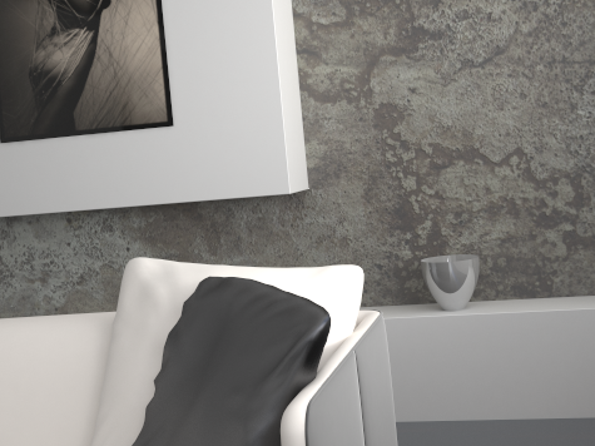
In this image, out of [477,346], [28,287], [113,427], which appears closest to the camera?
[113,427]

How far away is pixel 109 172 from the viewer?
431 cm

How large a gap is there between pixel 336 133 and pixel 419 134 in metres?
0.33

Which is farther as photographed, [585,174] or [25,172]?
[25,172]

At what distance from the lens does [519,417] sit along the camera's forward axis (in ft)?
13.1

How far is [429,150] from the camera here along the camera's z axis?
426 cm

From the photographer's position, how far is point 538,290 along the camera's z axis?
13.8ft

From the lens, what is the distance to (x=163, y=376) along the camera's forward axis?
86.1 inches

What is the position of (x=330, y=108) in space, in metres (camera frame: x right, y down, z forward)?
(0.13, -0.45, 4.35)

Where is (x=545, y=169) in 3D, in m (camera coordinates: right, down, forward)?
(0.93, -0.20, 4.16)

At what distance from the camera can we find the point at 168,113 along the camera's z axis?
4.22m

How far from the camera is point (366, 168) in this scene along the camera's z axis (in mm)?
4330

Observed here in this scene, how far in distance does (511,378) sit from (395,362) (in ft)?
1.39

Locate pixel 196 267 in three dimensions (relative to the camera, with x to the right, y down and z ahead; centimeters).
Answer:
(-22, 10, 239)

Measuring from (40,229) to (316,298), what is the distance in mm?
2701

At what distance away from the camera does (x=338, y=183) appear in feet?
14.3

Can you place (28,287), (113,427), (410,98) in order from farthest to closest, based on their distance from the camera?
(28,287)
(410,98)
(113,427)

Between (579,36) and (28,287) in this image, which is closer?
(579,36)

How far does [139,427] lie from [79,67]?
2.34m

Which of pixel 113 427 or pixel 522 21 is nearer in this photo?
pixel 113 427

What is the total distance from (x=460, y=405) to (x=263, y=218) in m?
1.08

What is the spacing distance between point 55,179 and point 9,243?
0.55 metres

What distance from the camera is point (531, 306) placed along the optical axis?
4045 mm
